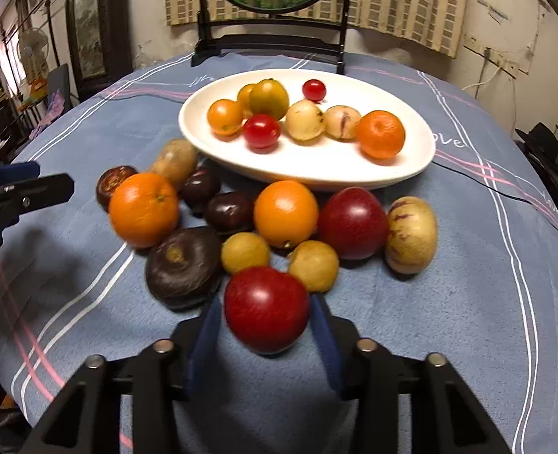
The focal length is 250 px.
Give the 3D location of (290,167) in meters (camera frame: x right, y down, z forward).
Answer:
(0.009, -0.048, 0.193)

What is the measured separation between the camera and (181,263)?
11.7cm

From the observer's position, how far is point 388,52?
85.4 centimetres

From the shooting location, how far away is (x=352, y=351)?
0.247 ft

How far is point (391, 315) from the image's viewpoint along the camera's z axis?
0.122m

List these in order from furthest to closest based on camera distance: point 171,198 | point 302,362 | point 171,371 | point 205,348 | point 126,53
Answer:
point 126,53 > point 171,198 > point 302,362 > point 205,348 > point 171,371

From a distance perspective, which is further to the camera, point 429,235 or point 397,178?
point 397,178

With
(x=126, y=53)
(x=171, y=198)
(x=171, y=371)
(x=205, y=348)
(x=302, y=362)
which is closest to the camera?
(x=171, y=371)

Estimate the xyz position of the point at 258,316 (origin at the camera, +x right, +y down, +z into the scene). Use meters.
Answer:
(-0.008, 0.034, 0.090)

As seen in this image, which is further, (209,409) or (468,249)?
(468,249)

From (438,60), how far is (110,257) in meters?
1.336

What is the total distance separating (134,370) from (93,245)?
131 mm

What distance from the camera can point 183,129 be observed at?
0.180 metres

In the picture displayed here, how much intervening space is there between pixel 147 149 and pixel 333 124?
0.610 feet

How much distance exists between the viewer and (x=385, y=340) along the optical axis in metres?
0.112

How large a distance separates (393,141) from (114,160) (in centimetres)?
26.9

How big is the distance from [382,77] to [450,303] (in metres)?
0.483

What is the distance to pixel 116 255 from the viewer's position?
0.139 metres

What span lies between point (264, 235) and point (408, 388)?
4.11 inches

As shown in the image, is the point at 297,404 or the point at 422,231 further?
the point at 422,231

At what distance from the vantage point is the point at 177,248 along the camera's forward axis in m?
0.122

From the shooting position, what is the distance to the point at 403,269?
0.126 metres

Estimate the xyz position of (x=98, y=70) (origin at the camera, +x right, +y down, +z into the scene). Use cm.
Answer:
(-118.9, -107.8, 105.6)
